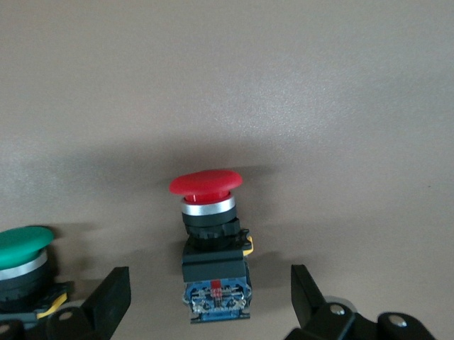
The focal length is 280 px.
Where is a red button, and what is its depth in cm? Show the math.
Location: (207, 187)
Opposite edges: (169, 187), (235, 187)
Size in the image = 235 - 169 = 66 px
Real size ≈ 3.7 cm
Distance from the camera = focal length * real size / size in the image = 280 * 3.7 / 66 = 15.7 cm
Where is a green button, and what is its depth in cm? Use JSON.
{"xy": [21, 244], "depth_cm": 15.3}
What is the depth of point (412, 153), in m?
0.165
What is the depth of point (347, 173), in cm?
16.7
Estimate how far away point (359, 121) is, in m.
0.163
